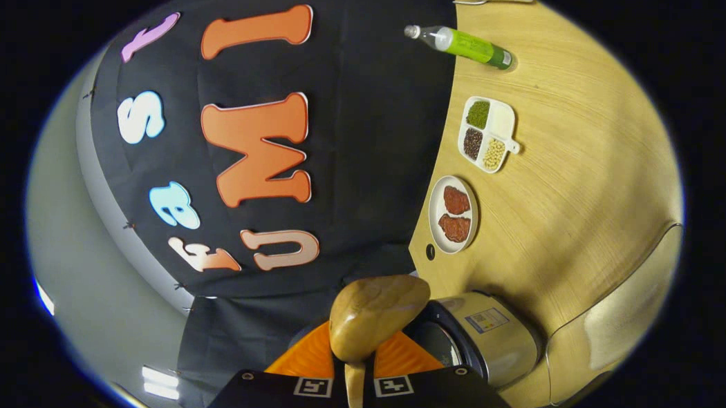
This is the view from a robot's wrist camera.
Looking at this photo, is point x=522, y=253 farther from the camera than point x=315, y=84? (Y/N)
N

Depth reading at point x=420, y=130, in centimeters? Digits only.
59.3

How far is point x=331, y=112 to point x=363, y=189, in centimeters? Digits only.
28.2

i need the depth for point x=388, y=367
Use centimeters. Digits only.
7.4

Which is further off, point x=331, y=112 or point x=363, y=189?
point x=363, y=189

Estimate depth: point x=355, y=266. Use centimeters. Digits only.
88.1

